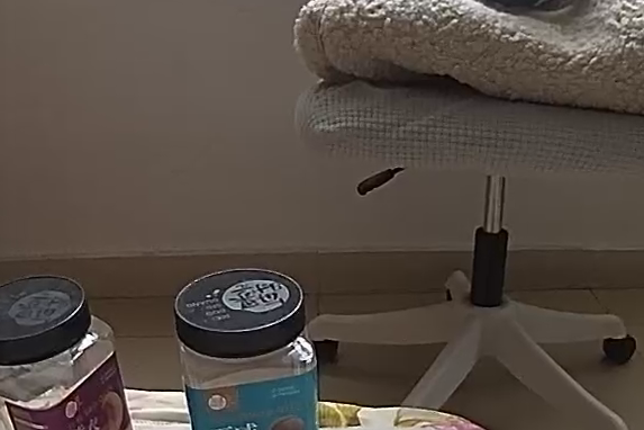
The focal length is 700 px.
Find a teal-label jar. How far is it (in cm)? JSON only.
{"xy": [247, 405], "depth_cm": 47.4}
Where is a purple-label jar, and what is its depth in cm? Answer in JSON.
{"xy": [52, 400], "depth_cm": 44.4}
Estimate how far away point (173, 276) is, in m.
1.424
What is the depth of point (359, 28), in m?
0.700
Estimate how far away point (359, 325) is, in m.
1.133
